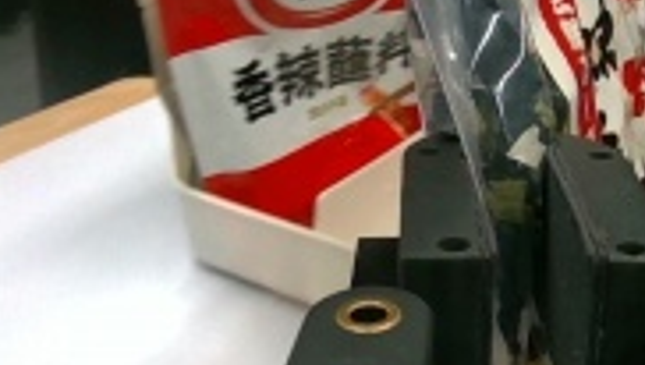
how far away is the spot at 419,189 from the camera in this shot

It's 10.1 centimetres away.

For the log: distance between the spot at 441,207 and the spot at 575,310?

About 2.1 centimetres, straight-line.

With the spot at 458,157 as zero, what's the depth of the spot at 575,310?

Depth difference is -2.6 centimetres.

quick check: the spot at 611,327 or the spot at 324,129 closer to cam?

The closer one is the spot at 611,327.

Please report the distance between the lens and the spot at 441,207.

The spot at 441,207 sits about 9.6 centimetres away.

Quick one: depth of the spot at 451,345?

The camera is 8.4 centimetres from the spot at 451,345.

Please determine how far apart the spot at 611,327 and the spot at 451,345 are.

The distance is about 1.8 centimetres.

